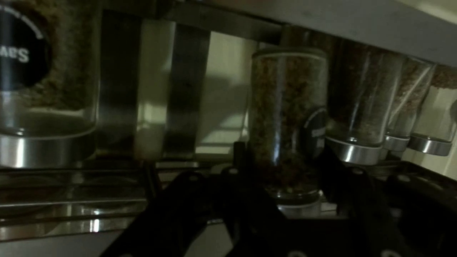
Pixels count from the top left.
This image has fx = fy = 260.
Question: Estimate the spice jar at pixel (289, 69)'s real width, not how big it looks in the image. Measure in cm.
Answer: About 4.1 cm across.

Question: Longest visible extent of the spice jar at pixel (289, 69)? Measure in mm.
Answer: Roughly 78 mm.

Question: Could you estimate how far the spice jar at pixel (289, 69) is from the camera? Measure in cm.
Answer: Depth: 13.3 cm.

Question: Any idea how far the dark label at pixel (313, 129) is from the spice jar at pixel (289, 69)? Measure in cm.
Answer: approx 3.4 cm

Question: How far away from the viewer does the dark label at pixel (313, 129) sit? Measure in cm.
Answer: Its depth is about 13.8 cm.

